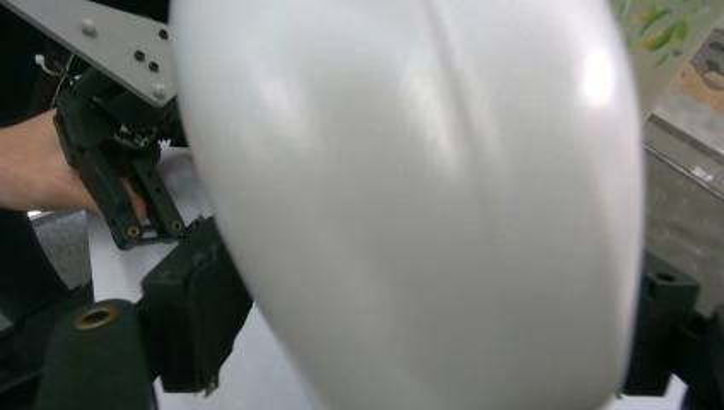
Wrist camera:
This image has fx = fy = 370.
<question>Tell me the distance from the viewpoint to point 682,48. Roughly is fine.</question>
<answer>19 cm.</answer>
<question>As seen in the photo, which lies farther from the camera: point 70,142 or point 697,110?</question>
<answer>Point 697,110.</answer>
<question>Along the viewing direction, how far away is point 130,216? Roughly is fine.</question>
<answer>20 cm.</answer>
